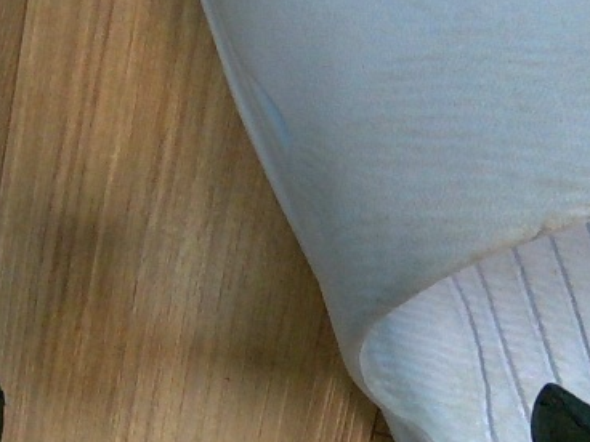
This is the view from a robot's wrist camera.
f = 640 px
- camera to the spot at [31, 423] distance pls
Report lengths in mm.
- Its depth is about 157 mm.
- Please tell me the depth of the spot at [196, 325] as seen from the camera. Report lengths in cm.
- I'd estimate 16.0 cm.
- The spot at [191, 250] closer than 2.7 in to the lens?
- No
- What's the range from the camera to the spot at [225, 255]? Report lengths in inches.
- Depth: 6.3 in.
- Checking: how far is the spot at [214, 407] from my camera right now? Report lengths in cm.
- The depth is 16.0 cm.
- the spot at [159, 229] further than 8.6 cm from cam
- Yes
